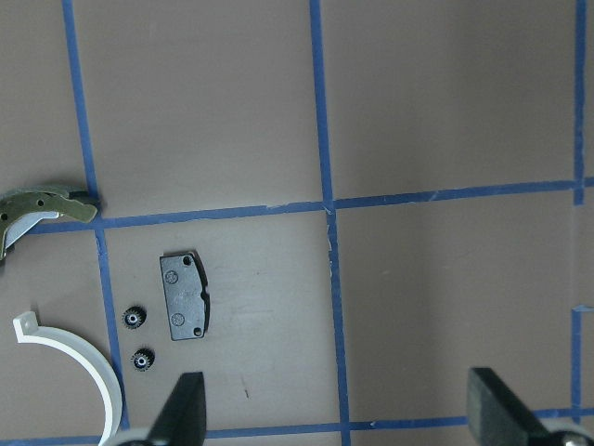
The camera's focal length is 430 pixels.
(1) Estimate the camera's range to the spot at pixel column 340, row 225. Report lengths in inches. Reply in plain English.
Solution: The camera sees the spot at pixel column 340, row 225 at a depth of 17.1 inches.
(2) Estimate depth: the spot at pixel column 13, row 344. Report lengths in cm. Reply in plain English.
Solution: Looking through the camera, the spot at pixel column 13, row 344 is about 46.7 centimeters away.
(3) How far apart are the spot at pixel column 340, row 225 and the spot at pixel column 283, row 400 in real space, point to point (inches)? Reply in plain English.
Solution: The straight-line distance between the spot at pixel column 340, row 225 and the spot at pixel column 283, row 400 is 7.8 inches.
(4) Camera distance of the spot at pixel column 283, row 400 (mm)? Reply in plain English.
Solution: The spot at pixel column 283, row 400 sits 462 millimeters from the camera.
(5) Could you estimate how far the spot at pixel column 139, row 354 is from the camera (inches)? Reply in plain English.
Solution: From the viewpoint of this photo, the spot at pixel column 139, row 354 is 17.8 inches away.
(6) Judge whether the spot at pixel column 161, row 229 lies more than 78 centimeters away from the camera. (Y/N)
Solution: N
